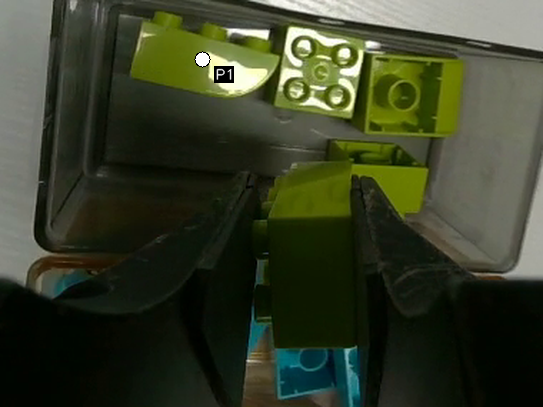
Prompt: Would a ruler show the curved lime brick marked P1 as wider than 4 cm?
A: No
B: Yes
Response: A

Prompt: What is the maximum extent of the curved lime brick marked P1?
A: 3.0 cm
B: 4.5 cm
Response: B

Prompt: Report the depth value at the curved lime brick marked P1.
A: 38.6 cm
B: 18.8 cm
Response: B

